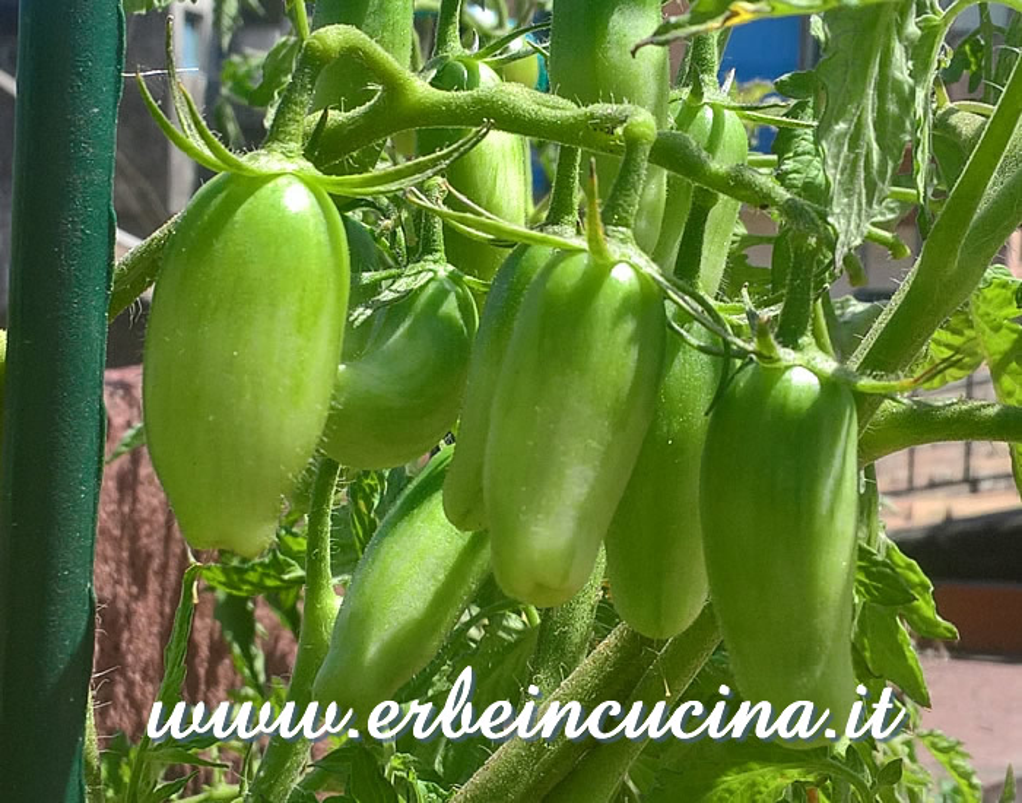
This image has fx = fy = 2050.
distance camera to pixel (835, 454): 401 mm
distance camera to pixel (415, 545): 485 mm
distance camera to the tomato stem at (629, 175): 406 mm
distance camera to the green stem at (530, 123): 421 mm
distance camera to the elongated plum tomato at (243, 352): 383 mm
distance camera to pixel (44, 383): 440 mm
